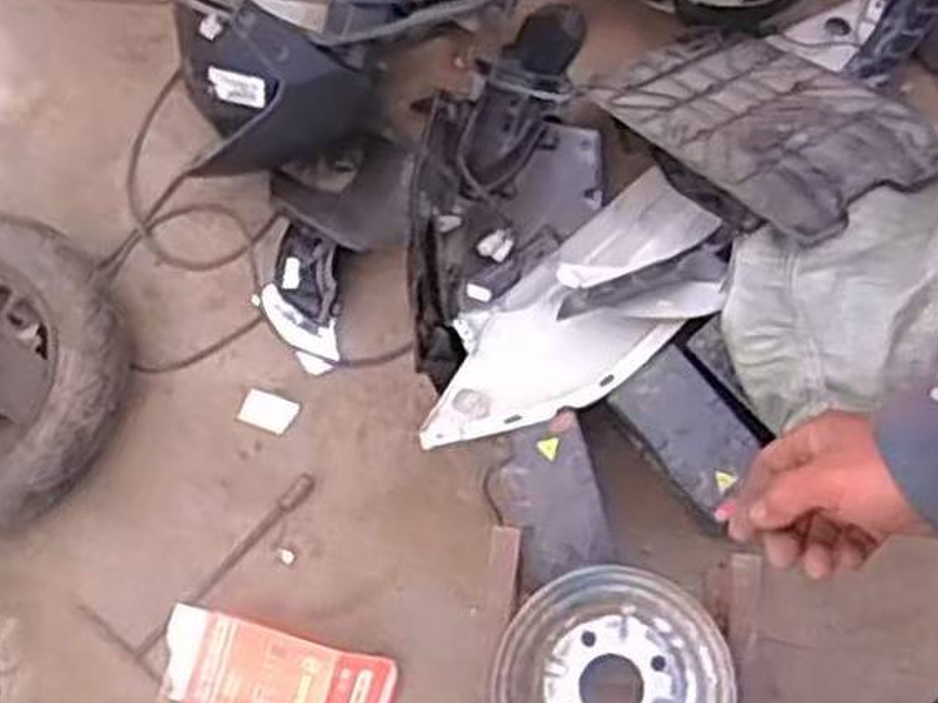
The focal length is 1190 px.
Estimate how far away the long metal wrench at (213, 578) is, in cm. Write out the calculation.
Opposite edges: (79, 614), (315, 477)
Actual span across the view ≈ 32.4 cm
Span in the image = √((315 - 79)² + (614 - 477)²) = 273 px
Depth = focal length × actual span / span in the image = 1190 × 32.4 / 273 = 141.2 cm
